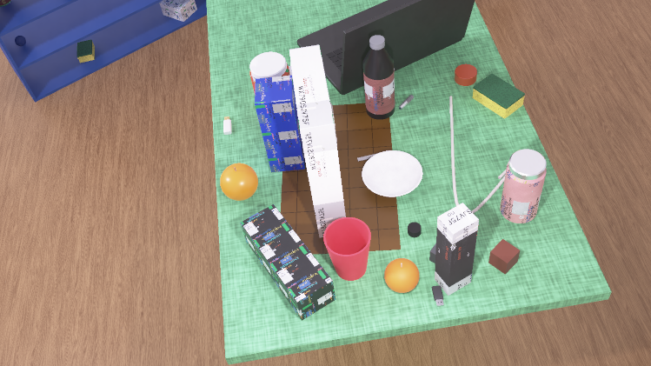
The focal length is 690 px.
Next, the distance between the bowl at (392, 173) and the bottle at (379, 80).
About 0.6 feet.
Tell me the distance from the viewpoint to the jar at (522, 186).
About 3.9 feet.
How far is the bowl at (392, 173) from me, looking through this camera?
About 4.6 feet.
